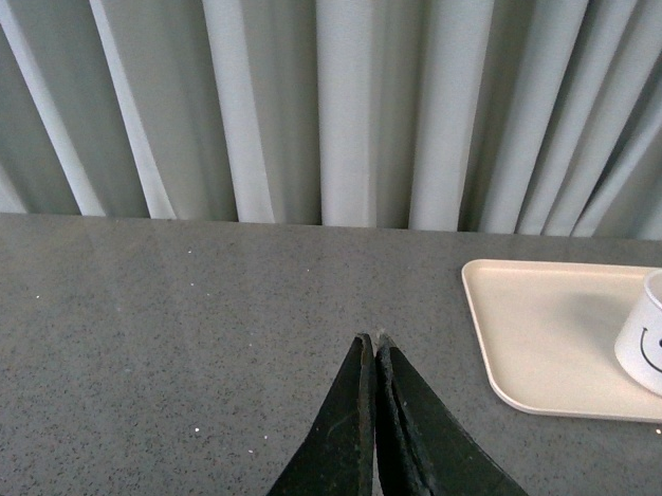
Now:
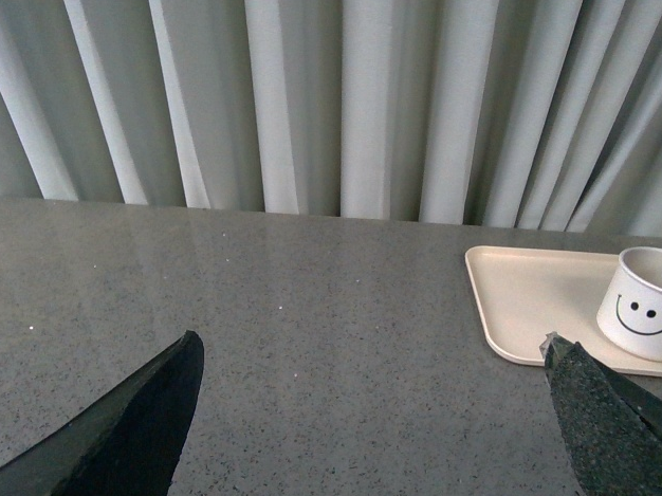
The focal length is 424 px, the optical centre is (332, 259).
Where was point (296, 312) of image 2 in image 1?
[268, 351]
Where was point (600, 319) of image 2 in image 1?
[619, 353]
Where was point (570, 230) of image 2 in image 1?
[576, 234]
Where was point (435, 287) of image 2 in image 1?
[428, 312]
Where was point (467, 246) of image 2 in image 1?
[464, 259]
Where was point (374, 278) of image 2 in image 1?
[359, 303]
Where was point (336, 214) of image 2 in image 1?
[317, 221]
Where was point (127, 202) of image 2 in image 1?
[83, 214]
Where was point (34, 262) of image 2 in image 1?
out of view
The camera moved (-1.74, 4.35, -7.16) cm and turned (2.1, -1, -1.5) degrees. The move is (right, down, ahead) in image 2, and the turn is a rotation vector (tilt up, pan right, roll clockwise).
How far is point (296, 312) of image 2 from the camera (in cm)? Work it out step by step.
In image 1: (268, 351)
Lens distortion: small
Without the rotation = (268, 351) rotated by (-2.1, 1, 1.5) degrees = (272, 366)
Shift in y = 366 − 312 = 54 px
Pixels from centre = 366 − 259 = 107 px
Depth = (focal length × move down − pixels from centre × move ahead) ÷ shift = (424 × 4.35 − 107 × (-7.16)) ÷ 54 = (1844.4 − (-766.12)) ÷ 54 = 2610.52 ÷ 54 = 48.3 cm
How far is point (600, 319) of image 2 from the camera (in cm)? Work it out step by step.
In image 1: (619, 353)
Lens distortion: small
Without the rotation = (619, 353) rotated by (-2.1, 1, 1.5) degrees = (630, 378)
Shift in y = 378 − 319 = 59 px
Pixels from centre = 378 − 259 = 119 px
Depth = (focal length × move down − pixels from centre × move ahead) ÷ shift = (424 × 4.35 − 119 × (-7.16)) ÷ 59 = (1844.4 − (-852.04)) ÷ 59 = 2696.44 ÷ 59 = 45.7 cm
